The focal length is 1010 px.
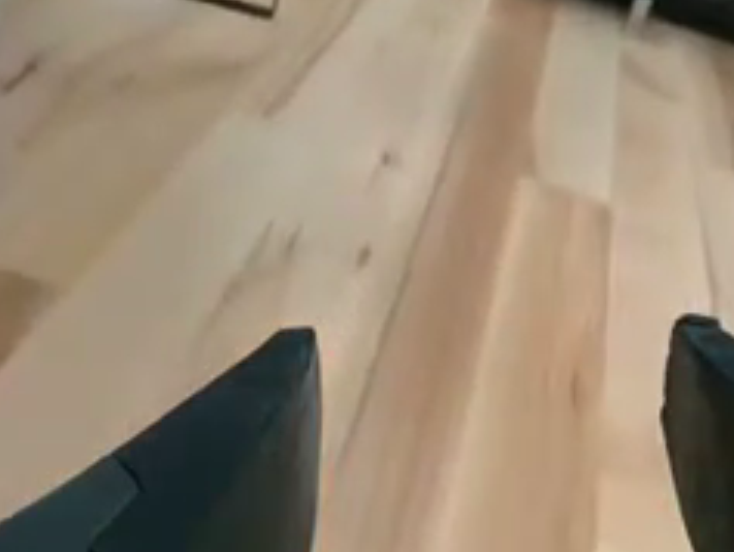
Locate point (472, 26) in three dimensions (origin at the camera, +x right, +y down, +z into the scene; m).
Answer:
(0.064, -0.150, 0.594)

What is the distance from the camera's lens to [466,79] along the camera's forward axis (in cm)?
52.8

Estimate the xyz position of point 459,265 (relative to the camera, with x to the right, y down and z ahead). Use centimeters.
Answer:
(3.6, -0.5, 38.7)

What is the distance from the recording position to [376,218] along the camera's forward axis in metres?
0.399

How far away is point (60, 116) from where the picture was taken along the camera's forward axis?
0.399m

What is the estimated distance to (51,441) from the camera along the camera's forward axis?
0.271m

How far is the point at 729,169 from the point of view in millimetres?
523

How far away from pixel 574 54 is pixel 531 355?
303mm

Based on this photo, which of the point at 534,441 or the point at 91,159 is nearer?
the point at 534,441

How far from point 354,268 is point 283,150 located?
0.257 ft

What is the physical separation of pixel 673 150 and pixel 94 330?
335 mm

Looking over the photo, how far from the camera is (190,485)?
0.231ft

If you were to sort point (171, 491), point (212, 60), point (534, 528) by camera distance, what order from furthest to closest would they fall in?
1. point (212, 60)
2. point (534, 528)
3. point (171, 491)

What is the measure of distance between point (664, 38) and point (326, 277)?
1.344 ft

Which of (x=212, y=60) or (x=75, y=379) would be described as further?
(x=212, y=60)

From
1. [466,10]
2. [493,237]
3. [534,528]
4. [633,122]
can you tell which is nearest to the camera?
[534,528]

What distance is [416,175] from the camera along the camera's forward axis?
434 mm

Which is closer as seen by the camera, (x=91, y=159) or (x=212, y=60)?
(x=91, y=159)

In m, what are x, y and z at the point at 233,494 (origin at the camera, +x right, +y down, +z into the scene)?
(-0.009, 0.015, 0.072)

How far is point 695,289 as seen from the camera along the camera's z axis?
41.7cm

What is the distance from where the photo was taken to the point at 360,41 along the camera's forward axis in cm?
53.0

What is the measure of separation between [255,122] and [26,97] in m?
0.094

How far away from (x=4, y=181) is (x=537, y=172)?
23.4 centimetres
